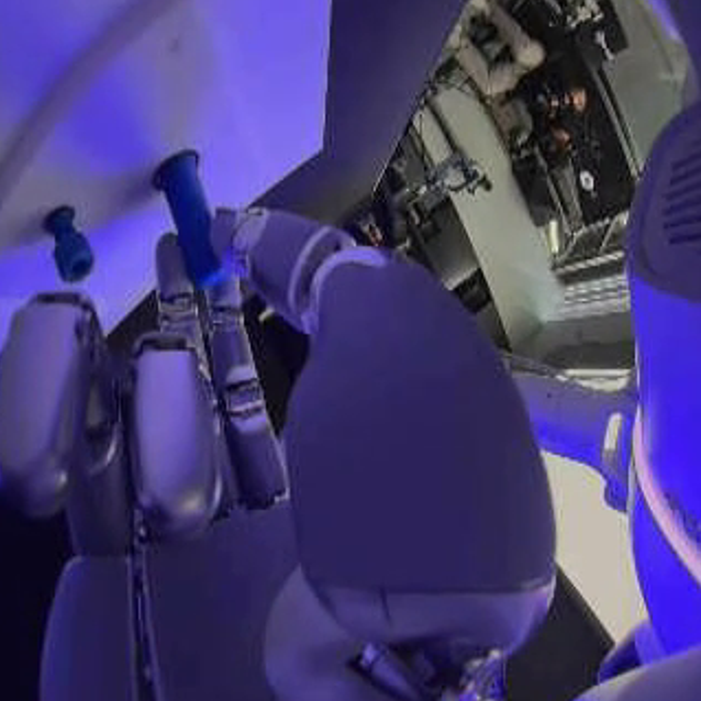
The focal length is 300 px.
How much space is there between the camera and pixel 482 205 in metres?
2.518

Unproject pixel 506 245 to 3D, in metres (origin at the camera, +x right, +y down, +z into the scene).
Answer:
(1.513, -0.773, 2.604)

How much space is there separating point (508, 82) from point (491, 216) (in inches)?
39.48

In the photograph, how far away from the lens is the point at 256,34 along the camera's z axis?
76mm

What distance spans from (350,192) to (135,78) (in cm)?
37.6

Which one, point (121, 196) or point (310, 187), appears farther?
point (310, 187)

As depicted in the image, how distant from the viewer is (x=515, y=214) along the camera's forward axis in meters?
2.544

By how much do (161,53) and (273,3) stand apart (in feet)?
0.134

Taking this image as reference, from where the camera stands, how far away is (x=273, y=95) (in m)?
0.113

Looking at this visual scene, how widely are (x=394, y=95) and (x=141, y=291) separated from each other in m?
0.235

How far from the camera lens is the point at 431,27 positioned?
0.145 metres

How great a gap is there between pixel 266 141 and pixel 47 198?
0.115 metres

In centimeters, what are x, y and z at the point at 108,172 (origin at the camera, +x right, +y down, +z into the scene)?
(-8.1, -4.9, 7.1)

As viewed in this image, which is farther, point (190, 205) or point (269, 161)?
point (269, 161)

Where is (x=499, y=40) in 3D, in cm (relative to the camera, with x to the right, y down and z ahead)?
(122.5, -180.7, 163.8)

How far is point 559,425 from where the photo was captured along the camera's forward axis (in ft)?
1.263

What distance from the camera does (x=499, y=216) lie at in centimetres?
254.6

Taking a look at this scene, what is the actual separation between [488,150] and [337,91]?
2.958 m

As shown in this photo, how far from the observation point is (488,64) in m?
1.758

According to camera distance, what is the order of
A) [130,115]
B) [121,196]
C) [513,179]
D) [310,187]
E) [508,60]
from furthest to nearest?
[513,179], [508,60], [310,187], [121,196], [130,115]

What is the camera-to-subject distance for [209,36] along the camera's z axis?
0.063m

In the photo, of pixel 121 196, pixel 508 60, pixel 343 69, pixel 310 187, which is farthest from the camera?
pixel 508 60

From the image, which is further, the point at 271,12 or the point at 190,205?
the point at 190,205
